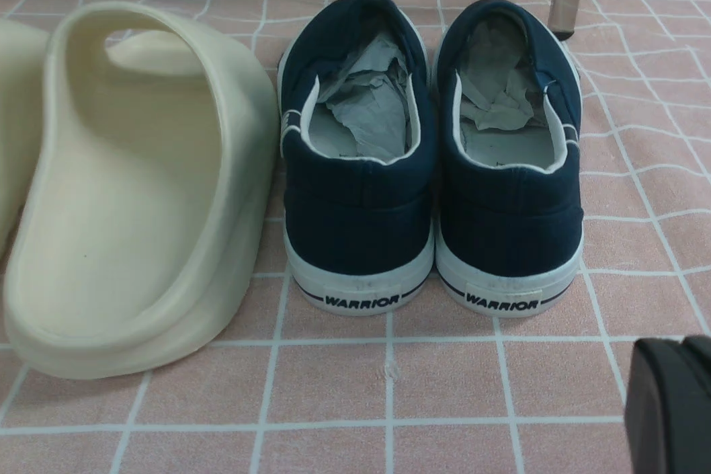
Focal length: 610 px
Between the cream slide @ (138,192) and the rack leg @ (564,9), the greater distance from the camera belongs to the rack leg.
The object referred to as the cream slide @ (138,192) is roughly 16.6 cm long.
